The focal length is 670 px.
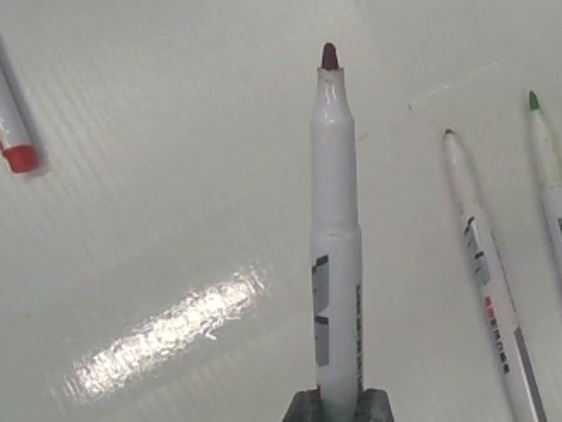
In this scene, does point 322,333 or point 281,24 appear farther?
point 281,24

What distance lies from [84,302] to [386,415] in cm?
16.9

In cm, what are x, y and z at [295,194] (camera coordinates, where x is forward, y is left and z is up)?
(25.3, -0.6, 0.6)

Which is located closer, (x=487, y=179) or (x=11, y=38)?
(x=487, y=179)

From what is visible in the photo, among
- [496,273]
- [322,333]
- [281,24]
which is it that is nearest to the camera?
[322,333]

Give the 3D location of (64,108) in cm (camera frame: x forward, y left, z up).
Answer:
(26.6, 7.9, 3.7)

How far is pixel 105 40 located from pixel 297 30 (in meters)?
0.071

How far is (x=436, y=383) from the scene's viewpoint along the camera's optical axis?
242 mm

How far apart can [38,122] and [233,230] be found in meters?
0.082

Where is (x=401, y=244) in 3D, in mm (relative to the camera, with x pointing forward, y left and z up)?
(246, -45, -12)

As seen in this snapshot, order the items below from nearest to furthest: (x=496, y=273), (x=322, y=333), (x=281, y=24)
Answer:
(x=322, y=333) → (x=496, y=273) → (x=281, y=24)

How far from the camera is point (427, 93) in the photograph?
0.247 meters

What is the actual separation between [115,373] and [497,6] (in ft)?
0.649

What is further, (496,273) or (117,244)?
(117,244)

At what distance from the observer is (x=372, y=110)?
0.250 metres

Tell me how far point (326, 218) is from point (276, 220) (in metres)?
0.134

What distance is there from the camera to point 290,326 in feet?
0.823

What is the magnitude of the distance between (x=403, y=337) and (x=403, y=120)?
0.080 meters

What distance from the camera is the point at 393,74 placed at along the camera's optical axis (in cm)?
24.9

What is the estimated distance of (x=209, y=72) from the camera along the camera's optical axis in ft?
0.849

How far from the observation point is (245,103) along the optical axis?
0.842 ft

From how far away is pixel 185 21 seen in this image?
0.261 meters

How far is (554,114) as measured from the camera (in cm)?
24.0
